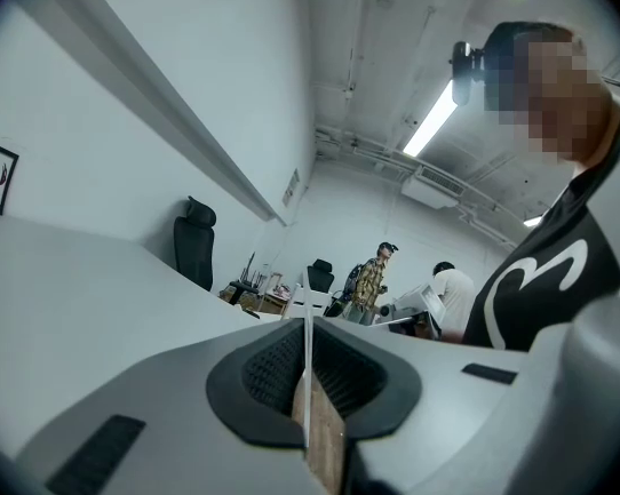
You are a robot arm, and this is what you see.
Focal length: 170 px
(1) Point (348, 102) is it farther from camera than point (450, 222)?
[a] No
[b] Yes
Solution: [a] No
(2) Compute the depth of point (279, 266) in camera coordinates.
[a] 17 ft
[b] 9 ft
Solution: [b] 9 ft
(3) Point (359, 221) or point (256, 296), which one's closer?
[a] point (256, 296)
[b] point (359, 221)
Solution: [a] point (256, 296)
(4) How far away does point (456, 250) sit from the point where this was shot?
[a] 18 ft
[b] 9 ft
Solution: [b] 9 ft
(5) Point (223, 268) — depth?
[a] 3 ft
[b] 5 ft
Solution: [b] 5 ft
